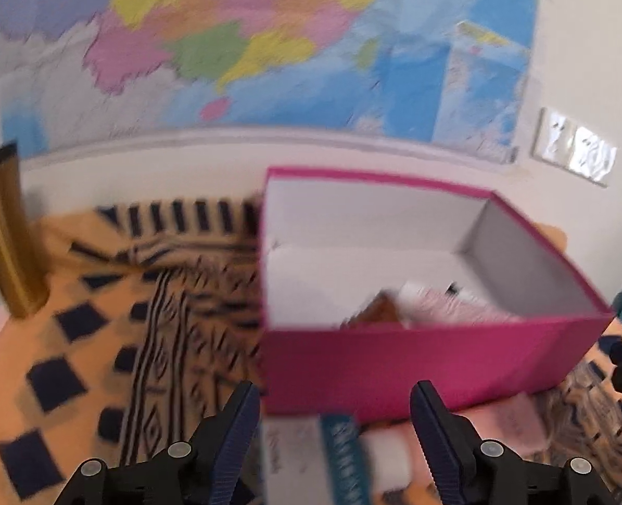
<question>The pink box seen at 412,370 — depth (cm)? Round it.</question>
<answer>17</answer>
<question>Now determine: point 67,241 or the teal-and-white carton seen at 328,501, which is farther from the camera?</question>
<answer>point 67,241</answer>
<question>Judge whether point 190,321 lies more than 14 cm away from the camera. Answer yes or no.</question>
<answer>Yes</answer>
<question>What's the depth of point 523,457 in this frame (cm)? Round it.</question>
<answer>17</answer>
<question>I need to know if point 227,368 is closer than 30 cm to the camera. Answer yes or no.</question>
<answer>Yes</answer>
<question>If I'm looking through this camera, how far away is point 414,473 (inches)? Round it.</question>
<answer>6</answer>
